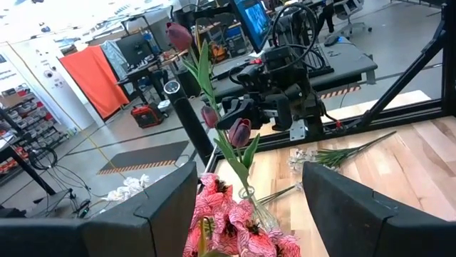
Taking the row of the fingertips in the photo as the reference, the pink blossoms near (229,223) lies below it.
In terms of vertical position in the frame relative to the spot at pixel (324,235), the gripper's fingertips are further up.
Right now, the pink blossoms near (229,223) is 5.5 cm from the gripper tips.
